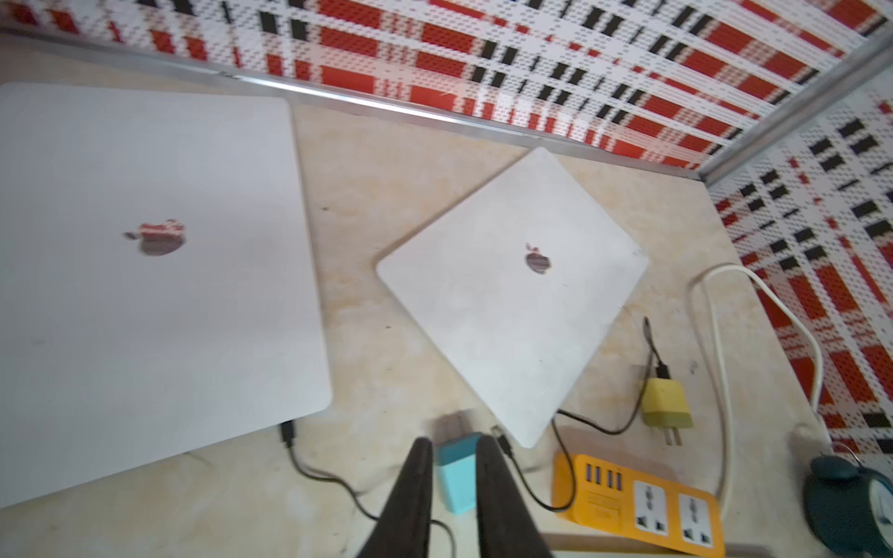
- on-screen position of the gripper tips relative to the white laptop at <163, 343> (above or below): below
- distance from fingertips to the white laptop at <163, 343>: 0.239 m
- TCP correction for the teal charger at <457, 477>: right 0.006 m and down 0.145 m
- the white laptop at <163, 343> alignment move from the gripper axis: left 0.203 m and down 0.052 m
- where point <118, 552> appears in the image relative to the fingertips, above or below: below
